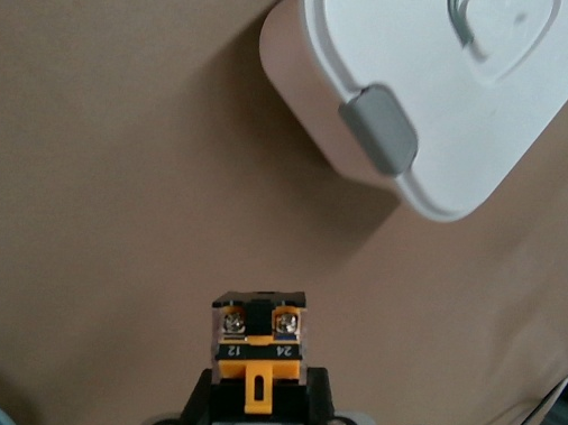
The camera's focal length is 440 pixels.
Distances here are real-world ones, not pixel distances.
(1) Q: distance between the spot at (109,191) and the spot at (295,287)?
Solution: 0.208 metres
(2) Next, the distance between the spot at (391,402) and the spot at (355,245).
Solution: 0.226 metres
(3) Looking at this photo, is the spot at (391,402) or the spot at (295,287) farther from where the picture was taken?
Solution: The spot at (391,402)
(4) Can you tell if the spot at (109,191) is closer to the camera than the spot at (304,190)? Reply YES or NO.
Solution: YES
